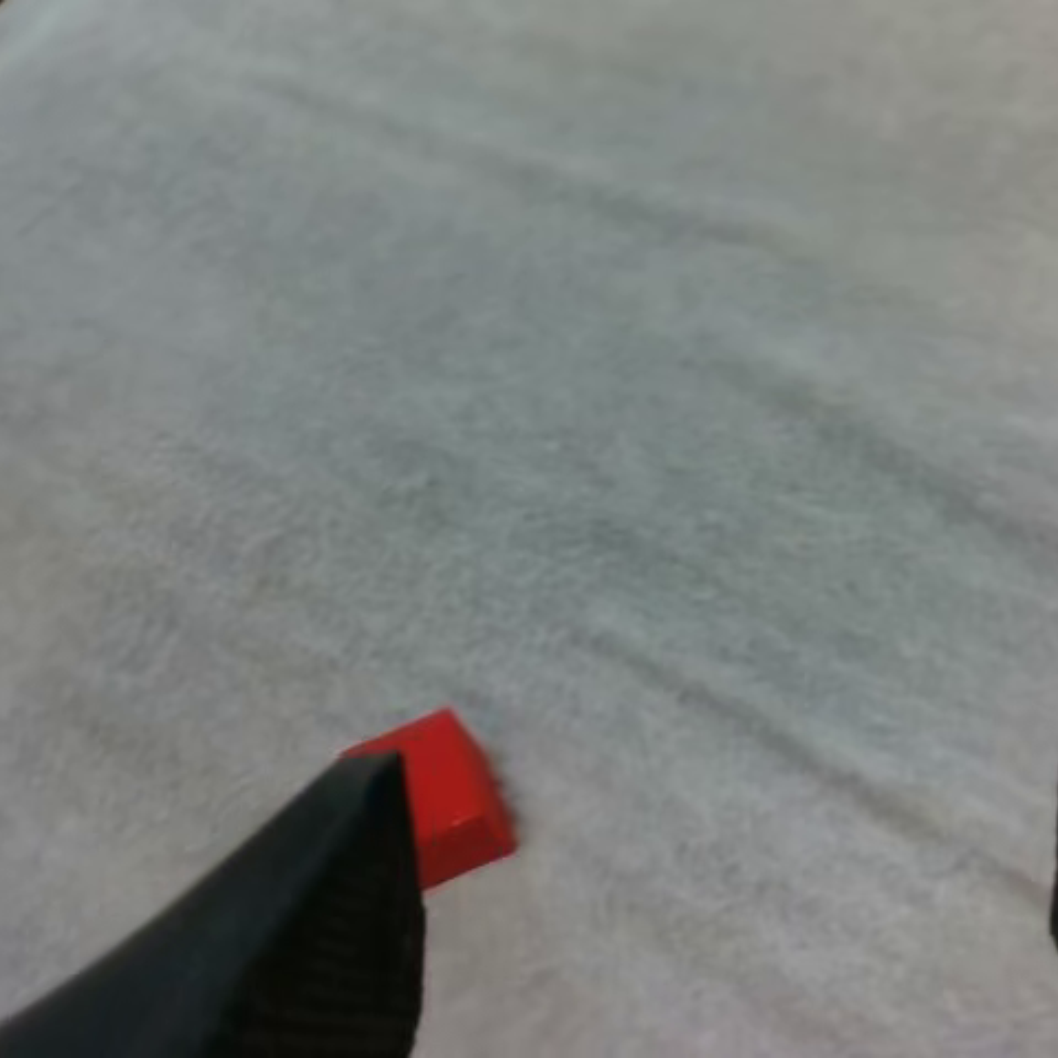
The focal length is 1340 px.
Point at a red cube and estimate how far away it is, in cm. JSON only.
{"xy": [433, 794], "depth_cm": 41.4}
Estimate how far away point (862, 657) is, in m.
0.451
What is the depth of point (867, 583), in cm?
46.6
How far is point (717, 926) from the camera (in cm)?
41.2
